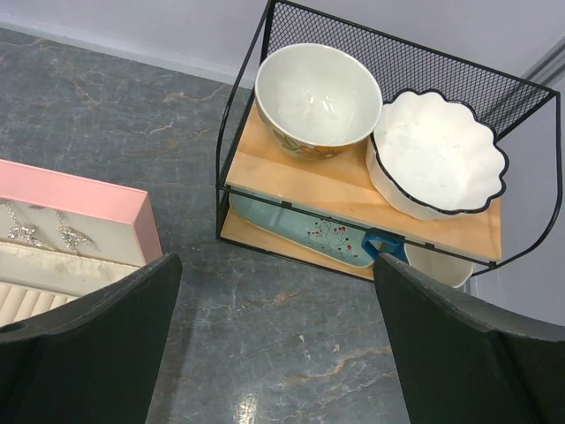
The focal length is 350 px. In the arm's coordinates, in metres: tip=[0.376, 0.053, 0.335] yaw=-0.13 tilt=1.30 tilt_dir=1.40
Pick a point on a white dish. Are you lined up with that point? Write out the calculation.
White dish: pixel (436, 163)
Where the gripper would land if it went straight down: (240, 333)
Gap right in the image ≈ 0.192 m
Gap up in the image ≈ 0.154 m
Image right, in the arm's axes = (cos(yaw), sin(yaw)) = (cos(-0.13), sin(-0.13)) = (0.992, -0.130)
Image up, in the arm's axes = (-sin(yaw), cos(yaw)) = (0.130, 0.992)
Move = gap right × image right + gap up × image up = 0.192 × (0.992, -0.130) + 0.154 × (0.130, 0.992) = (0.210, 0.128) m
New position = tip + move = (0.376, 0.053) + (0.210, 0.128) = (0.586, 0.181) m
Distance to move = √(0.210² + 0.128²) = 0.246 m
Lined up (within 0.02 m)? 0.246 ≥ 0.02, so no
